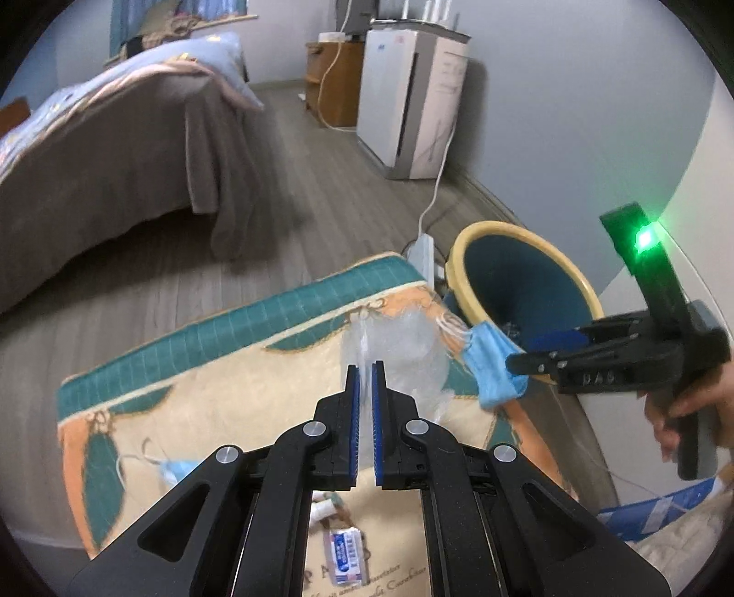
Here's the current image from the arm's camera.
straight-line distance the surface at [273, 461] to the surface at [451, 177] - 114.4 centimetres.
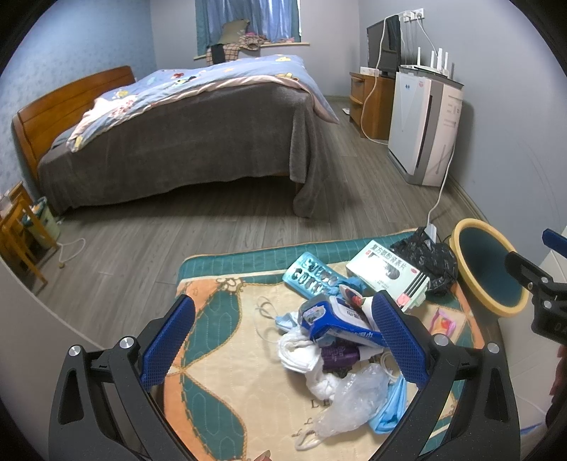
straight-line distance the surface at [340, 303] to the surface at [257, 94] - 66.2 centimetres.
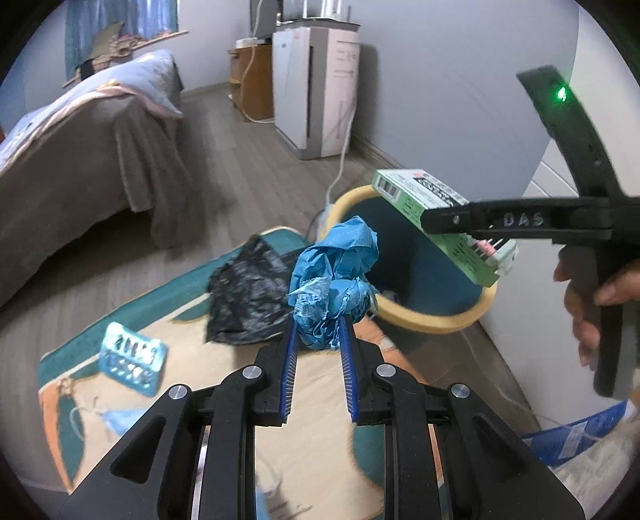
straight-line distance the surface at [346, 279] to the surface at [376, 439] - 17.3 centimetres.
